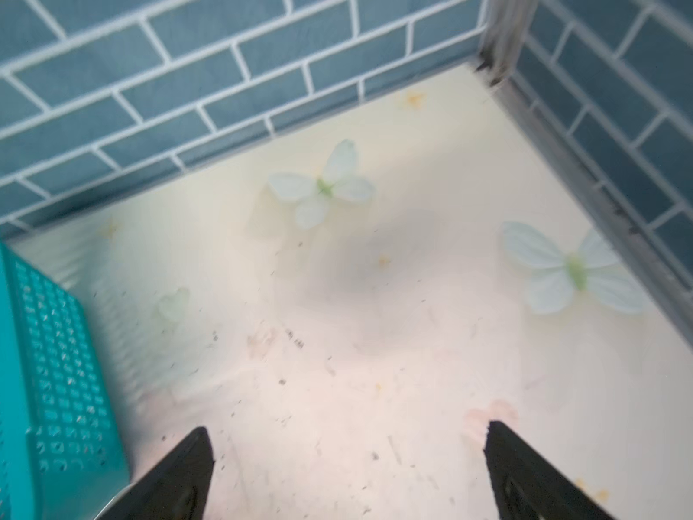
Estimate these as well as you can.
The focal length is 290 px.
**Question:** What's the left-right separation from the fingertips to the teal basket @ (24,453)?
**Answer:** left 17.0 cm

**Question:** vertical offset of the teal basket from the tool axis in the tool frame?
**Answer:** down 6.4 cm

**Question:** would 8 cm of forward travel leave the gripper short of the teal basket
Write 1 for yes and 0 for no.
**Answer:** 0

